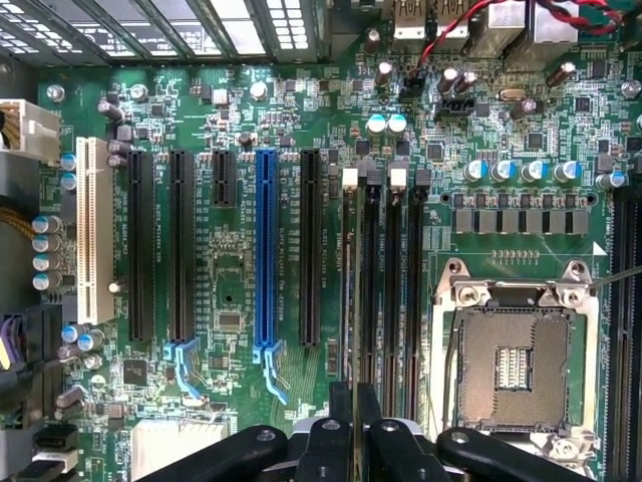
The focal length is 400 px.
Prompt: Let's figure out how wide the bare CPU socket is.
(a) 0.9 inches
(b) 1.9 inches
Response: b

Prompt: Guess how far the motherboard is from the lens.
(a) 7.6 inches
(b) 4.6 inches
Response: a

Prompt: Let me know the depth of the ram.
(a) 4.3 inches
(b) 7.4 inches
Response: b

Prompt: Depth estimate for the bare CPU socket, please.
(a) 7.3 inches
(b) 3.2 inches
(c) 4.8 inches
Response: a

